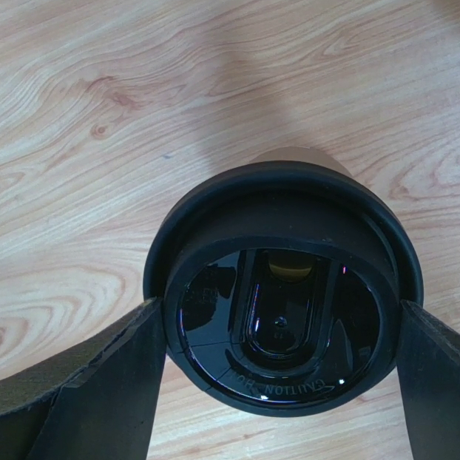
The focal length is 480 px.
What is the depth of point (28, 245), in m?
0.26
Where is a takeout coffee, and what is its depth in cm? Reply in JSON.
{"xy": [282, 248], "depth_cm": 12.4}
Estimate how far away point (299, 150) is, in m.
0.23
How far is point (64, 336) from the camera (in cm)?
28.0
